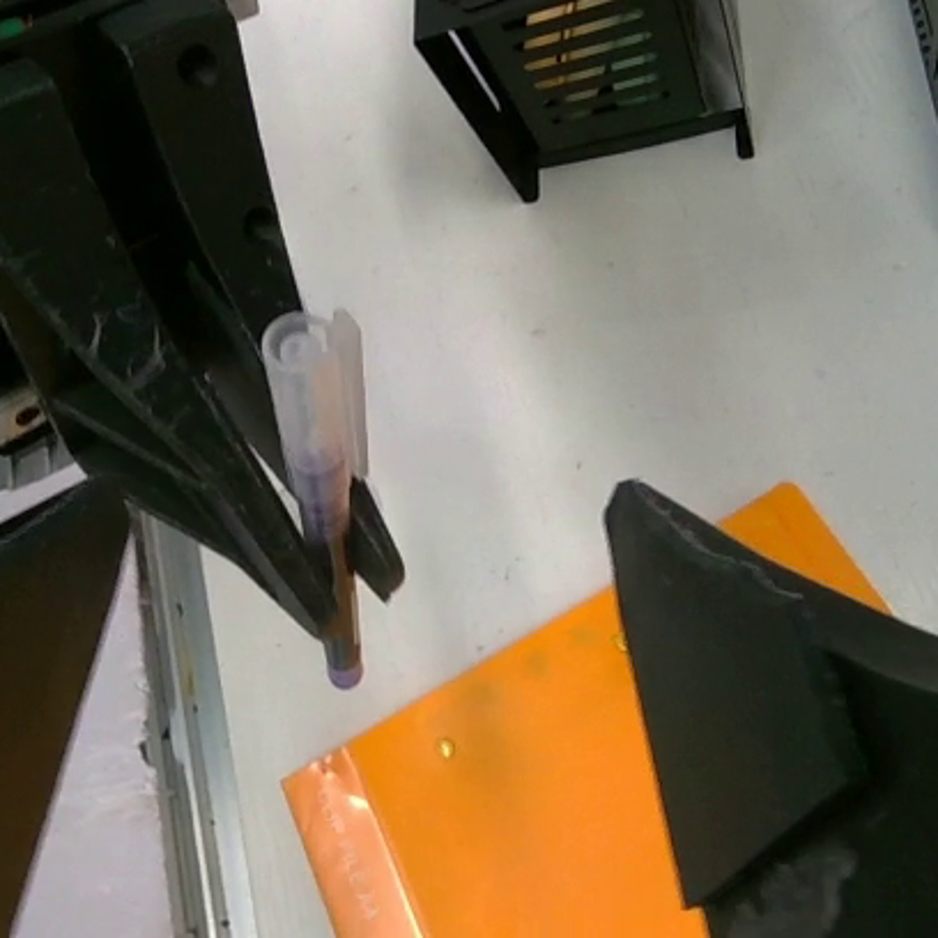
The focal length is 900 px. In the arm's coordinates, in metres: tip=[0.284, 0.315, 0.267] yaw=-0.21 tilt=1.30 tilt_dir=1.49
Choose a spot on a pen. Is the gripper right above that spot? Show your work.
Pen: pixel (318, 437)
Where the gripper would land: (645, 652)
Gap right in the picture ≈ -0.011 m
Gap up in the picture ≈ 0.014 m
Picture right, in the arm's axes = (cos(yaw), sin(yaw)) = (cos(-0.21), sin(-0.21)) = (0.978, -0.208)
Picture up, in the arm's axes = (-sin(yaw), cos(yaw)) = (0.208, 0.978)
Move = gap right · picture right + gap up · picture up = -0.011 · (0.978, -0.208) + 0.014 · (0.208, 0.978) = (-0.008, 0.016) m
Target = tip + move = (0.284, 0.315) + (-0.008, 0.016) = (0.276, 0.331) m
Distance to move = √((-0.008)² + 0.016²) = 0.018 m
Lined up (within 0.02 m)? 0.018 < 0.02, so yes
